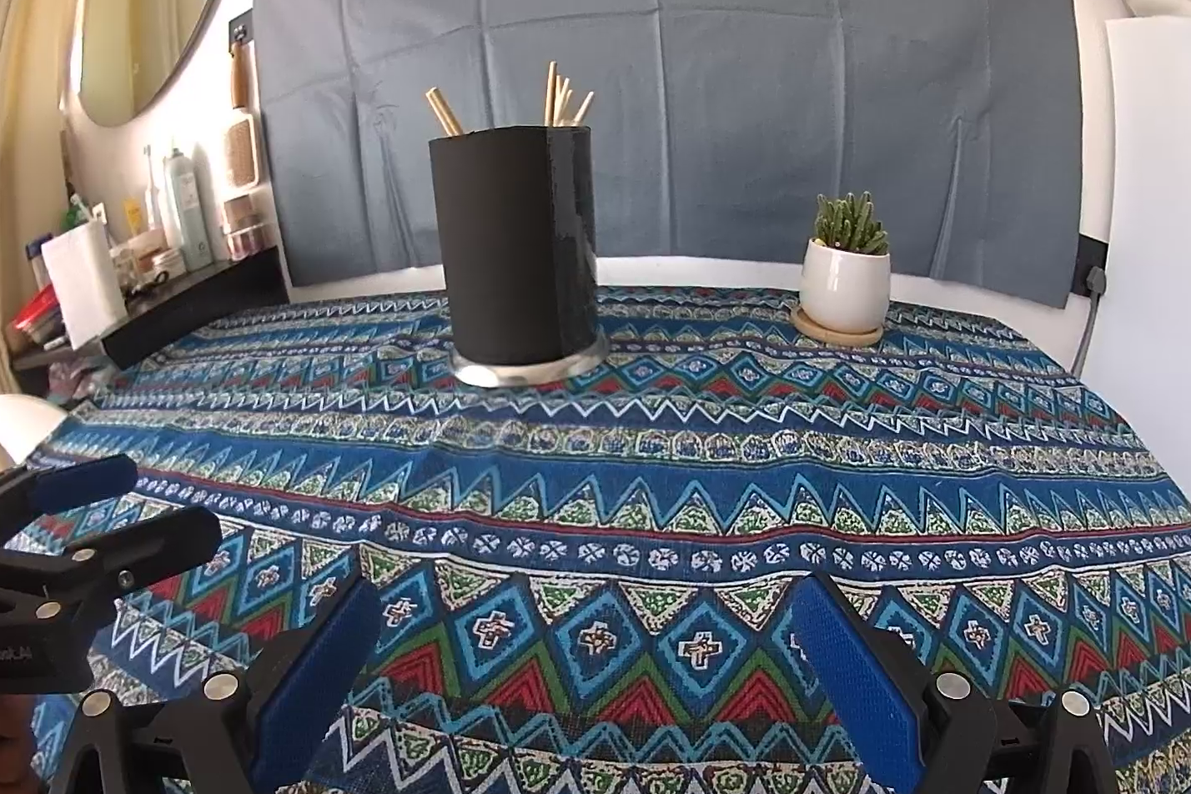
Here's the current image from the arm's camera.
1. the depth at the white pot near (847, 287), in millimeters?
347 millimeters
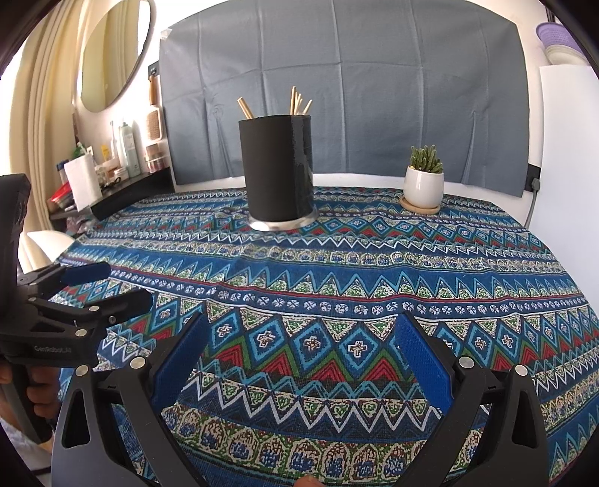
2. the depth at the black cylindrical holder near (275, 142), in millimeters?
276 millimeters
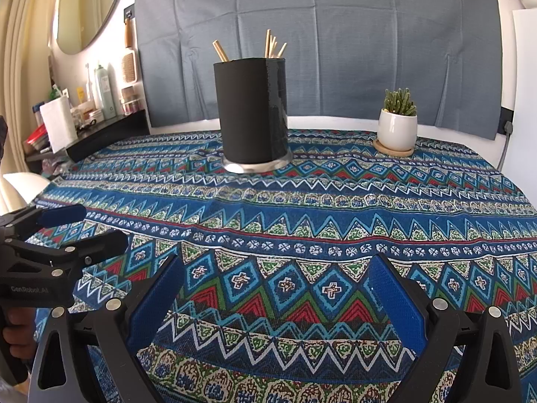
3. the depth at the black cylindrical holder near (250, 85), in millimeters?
276 millimeters
